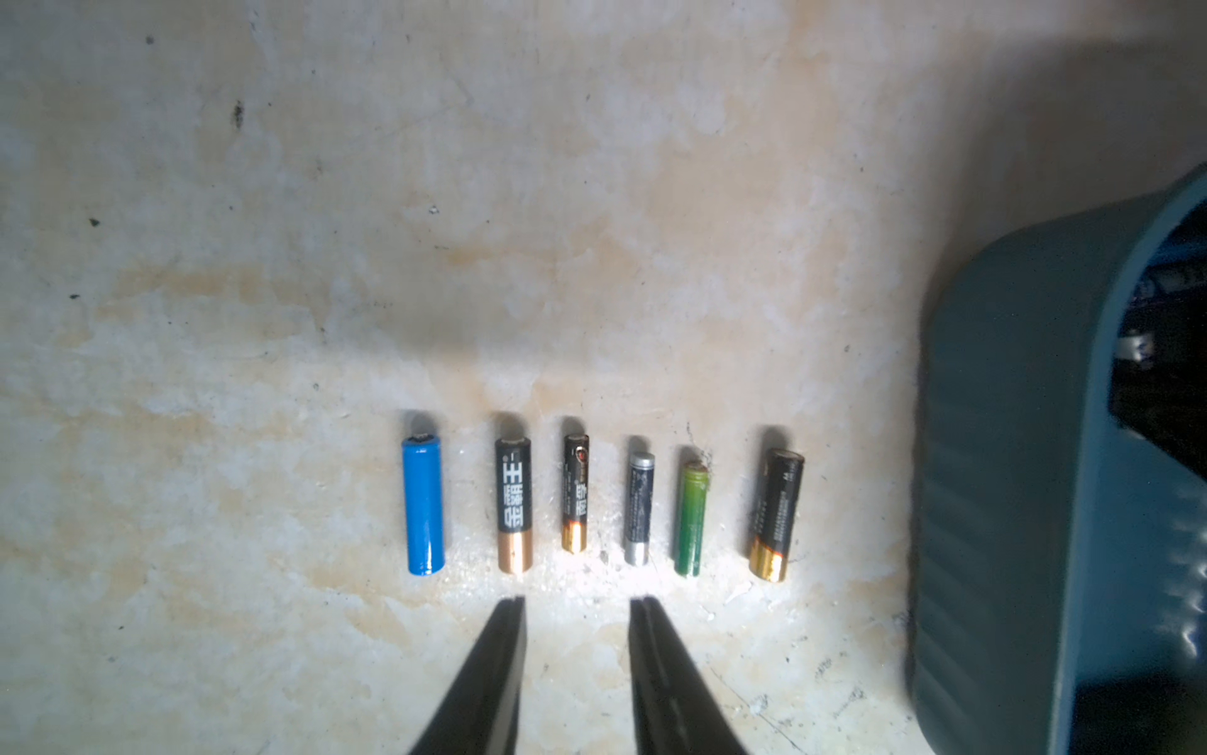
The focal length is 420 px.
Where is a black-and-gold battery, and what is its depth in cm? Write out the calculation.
Location: (576, 449)
Opposite edges: (573, 552), (576, 433)
Apparent size = √((576 - 573)² + (552 - 433)²) = 119 px
True size ≈ 4.5 cm
Distance = focal length × true size / apparent size = 420 × 4.5 / 119 = 15.9 cm
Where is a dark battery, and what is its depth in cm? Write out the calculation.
Location: (639, 460)
Opposite edges: (634, 565), (642, 452)
Apparent size = √((642 - 634)² + (565 - 452)²) = 113 px
True size ≈ 4.4 cm
Distance = focal length × true size / apparent size = 420 × 4.4 / 113 = 16.4 cm
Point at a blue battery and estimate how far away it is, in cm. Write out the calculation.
Location: (421, 447)
Opposite edges: (420, 434), (427, 575)
Apparent size = √((427 - 420)² + (575 - 434)²) = 141 px
True size ≈ 5.1 cm
Distance = focal length × true size / apparent size = 420 × 5.1 / 141 = 15.2 cm
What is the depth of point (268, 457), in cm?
16.4
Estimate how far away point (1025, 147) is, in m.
0.165
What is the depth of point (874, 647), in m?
0.192
